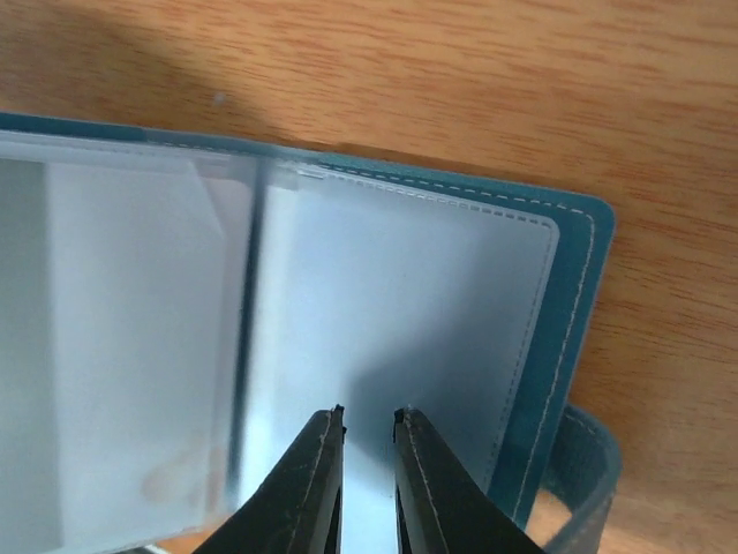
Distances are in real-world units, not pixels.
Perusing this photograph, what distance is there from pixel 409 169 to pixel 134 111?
7.2cm

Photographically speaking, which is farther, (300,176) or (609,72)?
(300,176)

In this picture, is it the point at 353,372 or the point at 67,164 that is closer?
the point at 67,164

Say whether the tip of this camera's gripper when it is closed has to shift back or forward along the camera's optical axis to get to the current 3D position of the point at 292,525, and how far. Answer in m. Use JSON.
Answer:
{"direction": "back", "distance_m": 0.042}

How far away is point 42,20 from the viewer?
11.5cm

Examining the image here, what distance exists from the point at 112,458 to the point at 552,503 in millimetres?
99

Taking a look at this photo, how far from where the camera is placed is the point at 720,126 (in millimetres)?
76

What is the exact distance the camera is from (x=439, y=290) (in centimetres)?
9.1

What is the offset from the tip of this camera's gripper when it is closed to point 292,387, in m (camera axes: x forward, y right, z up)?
(0.014, -0.018, 0.006)

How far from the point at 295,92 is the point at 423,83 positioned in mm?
28

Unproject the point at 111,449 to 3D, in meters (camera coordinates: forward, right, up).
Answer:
(0.099, -0.056, -0.039)

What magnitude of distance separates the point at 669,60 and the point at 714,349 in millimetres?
52

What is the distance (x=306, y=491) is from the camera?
2.40 inches

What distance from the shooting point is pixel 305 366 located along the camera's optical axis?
107 millimetres

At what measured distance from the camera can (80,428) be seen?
0.094m

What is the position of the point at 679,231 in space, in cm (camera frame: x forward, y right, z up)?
(8.1, 5.7, 0.8)

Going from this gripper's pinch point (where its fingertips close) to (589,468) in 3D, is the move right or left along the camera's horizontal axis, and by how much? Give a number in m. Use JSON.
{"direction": "right", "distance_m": 0.045}

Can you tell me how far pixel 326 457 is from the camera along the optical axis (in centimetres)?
7.3

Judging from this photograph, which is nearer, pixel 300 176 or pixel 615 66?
pixel 615 66

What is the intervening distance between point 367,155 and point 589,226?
46 mm

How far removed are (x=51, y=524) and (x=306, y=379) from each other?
63mm

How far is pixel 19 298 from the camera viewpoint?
8.2 centimetres

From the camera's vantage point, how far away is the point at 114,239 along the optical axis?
8.7 cm

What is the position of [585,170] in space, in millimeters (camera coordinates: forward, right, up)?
(83, 41, 19)

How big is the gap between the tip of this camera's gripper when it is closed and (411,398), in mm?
12
